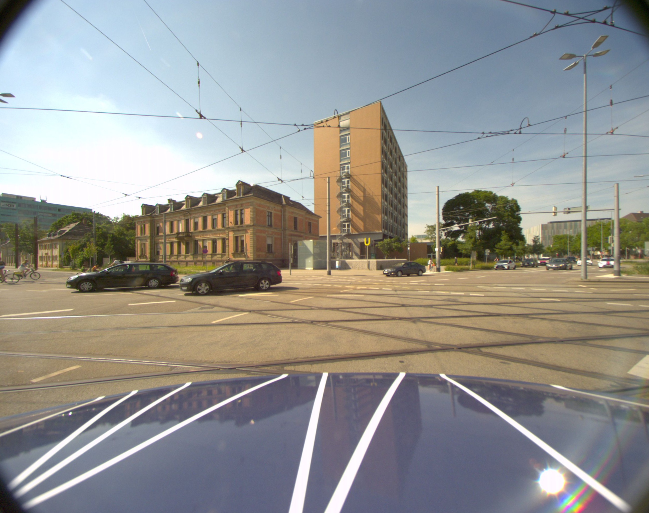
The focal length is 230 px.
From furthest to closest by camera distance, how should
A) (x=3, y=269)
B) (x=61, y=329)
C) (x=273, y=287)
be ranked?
(x=3, y=269), (x=273, y=287), (x=61, y=329)

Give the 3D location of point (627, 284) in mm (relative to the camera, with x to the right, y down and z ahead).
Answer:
(17099, 1469, 12925)

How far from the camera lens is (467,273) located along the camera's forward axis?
26.2m

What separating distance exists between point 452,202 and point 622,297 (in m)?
63.4

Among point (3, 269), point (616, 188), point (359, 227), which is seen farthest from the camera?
point (359, 227)

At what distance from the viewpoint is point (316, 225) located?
49961 millimetres

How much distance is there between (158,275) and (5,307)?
4884 millimetres

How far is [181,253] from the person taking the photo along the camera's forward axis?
146 feet

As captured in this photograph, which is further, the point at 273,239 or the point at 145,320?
the point at 273,239

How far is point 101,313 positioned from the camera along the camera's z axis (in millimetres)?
7182

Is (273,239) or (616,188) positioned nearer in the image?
(616,188)

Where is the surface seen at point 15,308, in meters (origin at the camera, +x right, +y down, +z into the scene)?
(-10.80, 1.72, 7.94)

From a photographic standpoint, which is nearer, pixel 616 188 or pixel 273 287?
pixel 273 287

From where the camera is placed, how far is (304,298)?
968 cm

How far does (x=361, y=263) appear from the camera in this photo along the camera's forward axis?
106 feet

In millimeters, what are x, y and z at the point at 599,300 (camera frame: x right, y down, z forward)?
(10336, 1566, 8607)

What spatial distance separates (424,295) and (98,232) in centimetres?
7135

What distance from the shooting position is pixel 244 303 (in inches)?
344

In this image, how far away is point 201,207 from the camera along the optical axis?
40140 mm

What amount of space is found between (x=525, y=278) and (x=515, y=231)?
4801cm

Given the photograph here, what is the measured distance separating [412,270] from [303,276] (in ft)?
36.0

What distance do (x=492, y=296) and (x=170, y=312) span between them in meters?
12.2

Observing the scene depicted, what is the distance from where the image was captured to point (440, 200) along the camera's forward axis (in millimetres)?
28704
